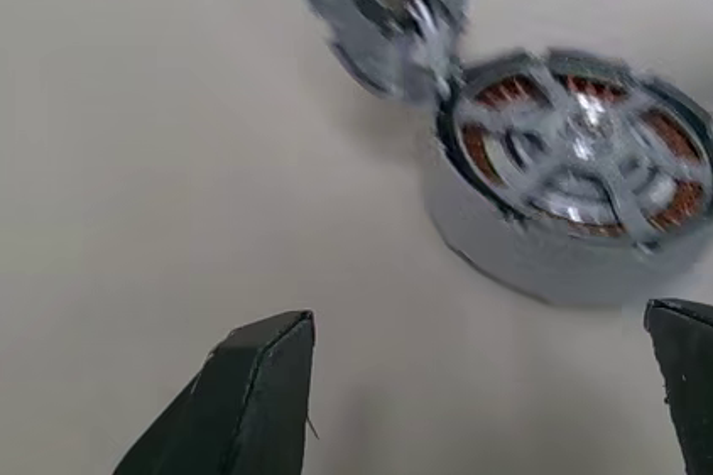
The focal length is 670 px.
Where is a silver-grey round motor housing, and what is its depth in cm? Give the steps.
Pixel: (583, 183)
Opposite edges: (436, 119), (712, 238)
Size in the image = sqrt((712 - 436)^2 + (238 - 119)^2) = 301 px
Actual size: about 8.1 cm
Distance from the camera = focal length * actual size / size in the image = 670 * 8.1 / 301 = 18.0 cm
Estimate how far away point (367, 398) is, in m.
0.149
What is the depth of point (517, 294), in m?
0.176
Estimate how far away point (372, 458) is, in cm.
14.0
